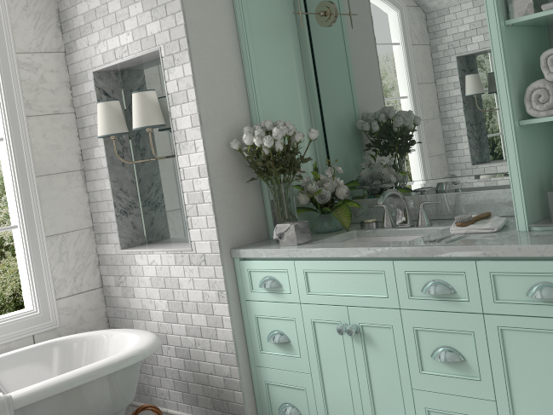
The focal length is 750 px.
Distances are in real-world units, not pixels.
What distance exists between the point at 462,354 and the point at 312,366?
34.2 inches

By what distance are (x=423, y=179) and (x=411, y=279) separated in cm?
88

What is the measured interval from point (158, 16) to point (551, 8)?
2049 millimetres

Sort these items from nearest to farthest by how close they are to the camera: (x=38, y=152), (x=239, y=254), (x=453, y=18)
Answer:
(x=453, y=18), (x=239, y=254), (x=38, y=152)

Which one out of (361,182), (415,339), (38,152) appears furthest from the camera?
(38,152)

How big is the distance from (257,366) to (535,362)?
5.20 feet

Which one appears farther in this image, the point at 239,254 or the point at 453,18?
the point at 239,254

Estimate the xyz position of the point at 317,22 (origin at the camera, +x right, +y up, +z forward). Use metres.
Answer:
(0.23, 1.05, 4.24)

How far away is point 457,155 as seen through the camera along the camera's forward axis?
3761 mm

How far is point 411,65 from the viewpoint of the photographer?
12.7ft

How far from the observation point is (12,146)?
14.6 feet

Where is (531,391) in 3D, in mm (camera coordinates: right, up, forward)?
(968, -698, 2890)

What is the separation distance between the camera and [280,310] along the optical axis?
3.81m

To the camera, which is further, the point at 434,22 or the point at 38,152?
the point at 38,152

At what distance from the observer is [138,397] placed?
15.6 feet

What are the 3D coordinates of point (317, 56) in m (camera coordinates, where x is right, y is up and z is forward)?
(0.24, 0.87, 4.30)

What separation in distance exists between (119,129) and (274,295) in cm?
137

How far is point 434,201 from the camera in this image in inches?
145

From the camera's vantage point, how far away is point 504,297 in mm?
2902

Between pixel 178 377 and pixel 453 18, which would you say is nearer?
pixel 453 18

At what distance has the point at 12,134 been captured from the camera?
4.46m

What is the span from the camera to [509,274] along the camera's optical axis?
286 centimetres

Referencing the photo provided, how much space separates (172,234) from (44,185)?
0.84 meters
